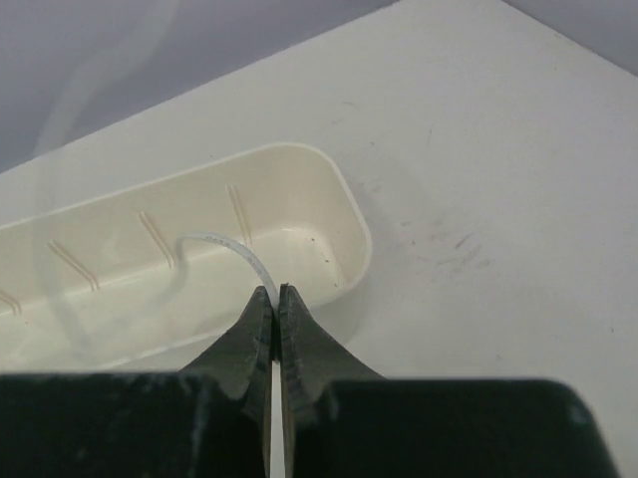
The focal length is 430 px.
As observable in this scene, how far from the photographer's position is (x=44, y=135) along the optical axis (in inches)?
16.30

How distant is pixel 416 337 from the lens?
26.1 cm

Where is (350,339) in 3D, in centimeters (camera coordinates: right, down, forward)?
(1.8, 6.0, 26.0)

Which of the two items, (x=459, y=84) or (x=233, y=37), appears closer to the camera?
(x=459, y=84)

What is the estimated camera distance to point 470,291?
0.276 metres

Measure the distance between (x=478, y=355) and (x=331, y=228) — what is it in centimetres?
11.2

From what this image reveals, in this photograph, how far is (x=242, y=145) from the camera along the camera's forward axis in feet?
1.159

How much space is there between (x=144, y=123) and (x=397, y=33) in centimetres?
26.0

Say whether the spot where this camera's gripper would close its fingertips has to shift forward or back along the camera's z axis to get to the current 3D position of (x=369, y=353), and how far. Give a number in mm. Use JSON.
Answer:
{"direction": "forward", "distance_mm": 107}

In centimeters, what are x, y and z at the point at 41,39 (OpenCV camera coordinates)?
(-24.7, -17.8, 35.5)

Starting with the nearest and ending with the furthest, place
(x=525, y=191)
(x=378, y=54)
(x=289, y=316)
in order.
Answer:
(x=289, y=316)
(x=525, y=191)
(x=378, y=54)

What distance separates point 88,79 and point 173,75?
0.282ft

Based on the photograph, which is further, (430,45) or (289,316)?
(430,45)

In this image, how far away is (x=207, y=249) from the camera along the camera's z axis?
29.1cm

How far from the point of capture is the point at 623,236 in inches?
11.56

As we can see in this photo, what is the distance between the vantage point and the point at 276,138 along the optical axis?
0.355 metres

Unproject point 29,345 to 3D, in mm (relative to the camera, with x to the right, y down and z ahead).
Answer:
(-190, 69, 260)

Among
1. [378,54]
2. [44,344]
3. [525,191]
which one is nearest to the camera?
[44,344]

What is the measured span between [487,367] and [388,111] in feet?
0.720

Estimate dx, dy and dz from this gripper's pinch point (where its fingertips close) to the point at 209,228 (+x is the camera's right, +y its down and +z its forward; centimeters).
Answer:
(-5.5, -2.5, 12.5)

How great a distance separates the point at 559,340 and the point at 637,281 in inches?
2.60

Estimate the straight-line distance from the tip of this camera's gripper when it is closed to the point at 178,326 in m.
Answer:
0.142

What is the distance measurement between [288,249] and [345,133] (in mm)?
121

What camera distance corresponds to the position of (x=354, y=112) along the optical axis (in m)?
0.369

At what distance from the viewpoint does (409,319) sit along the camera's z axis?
0.267 meters

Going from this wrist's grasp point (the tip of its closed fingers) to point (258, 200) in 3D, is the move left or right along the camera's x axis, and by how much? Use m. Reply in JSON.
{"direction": "left", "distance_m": 0.022}

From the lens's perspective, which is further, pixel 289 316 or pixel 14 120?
pixel 14 120
